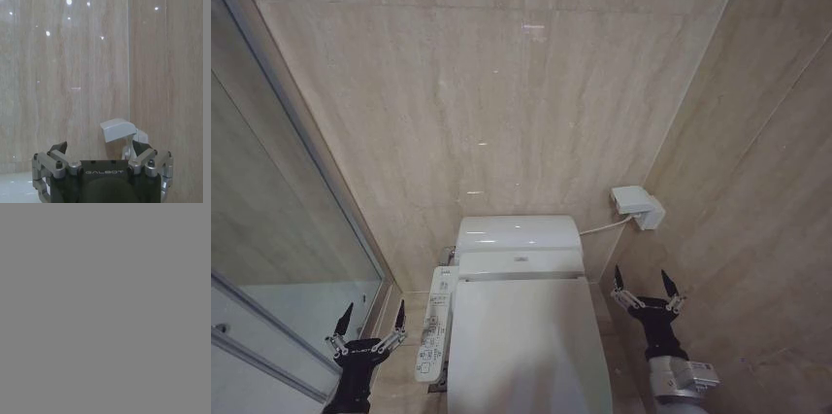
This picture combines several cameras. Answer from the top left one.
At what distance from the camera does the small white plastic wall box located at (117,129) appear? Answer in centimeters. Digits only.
43.3
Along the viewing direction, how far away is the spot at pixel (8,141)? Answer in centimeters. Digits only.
46.4
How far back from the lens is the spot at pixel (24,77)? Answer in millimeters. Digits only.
493
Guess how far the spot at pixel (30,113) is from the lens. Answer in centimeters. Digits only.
48.4
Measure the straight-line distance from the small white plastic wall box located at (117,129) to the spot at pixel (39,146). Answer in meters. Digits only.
0.281
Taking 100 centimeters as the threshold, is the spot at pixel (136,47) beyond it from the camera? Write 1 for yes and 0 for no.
0
